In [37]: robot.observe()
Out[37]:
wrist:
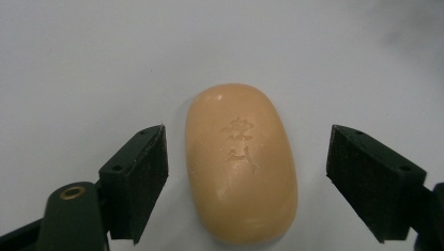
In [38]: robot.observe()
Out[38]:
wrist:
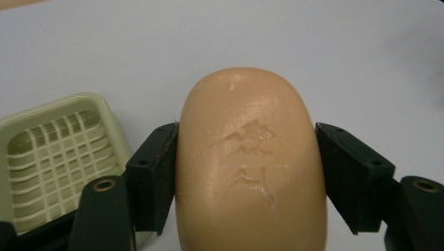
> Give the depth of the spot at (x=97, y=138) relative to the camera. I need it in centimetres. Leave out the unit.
18.4
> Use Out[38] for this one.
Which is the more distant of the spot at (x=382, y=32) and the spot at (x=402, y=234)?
spot at (x=382, y=32)
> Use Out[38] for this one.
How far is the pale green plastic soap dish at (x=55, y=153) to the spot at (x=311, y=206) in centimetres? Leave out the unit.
18.4
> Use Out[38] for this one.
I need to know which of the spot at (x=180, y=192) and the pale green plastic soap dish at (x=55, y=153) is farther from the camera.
pale green plastic soap dish at (x=55, y=153)
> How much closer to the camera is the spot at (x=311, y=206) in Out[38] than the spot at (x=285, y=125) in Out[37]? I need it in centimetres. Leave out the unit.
7.9
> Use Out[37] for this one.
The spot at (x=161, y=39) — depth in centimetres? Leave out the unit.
18.7
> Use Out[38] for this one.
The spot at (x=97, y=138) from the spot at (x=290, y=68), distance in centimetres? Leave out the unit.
20.9
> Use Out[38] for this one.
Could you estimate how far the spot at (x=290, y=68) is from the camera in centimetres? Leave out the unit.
26.4
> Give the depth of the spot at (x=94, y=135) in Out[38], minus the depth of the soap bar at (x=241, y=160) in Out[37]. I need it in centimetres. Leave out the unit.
6.7
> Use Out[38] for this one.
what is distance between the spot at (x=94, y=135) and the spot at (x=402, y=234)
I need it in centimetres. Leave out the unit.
19.6
